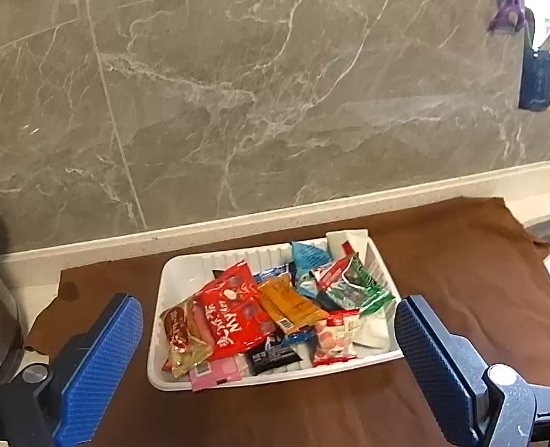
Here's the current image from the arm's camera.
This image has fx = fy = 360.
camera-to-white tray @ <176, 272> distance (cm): 47.4
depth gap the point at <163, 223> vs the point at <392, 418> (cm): 18.9
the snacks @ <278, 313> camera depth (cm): 35.1
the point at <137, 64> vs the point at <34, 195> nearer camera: point at <137, 64>
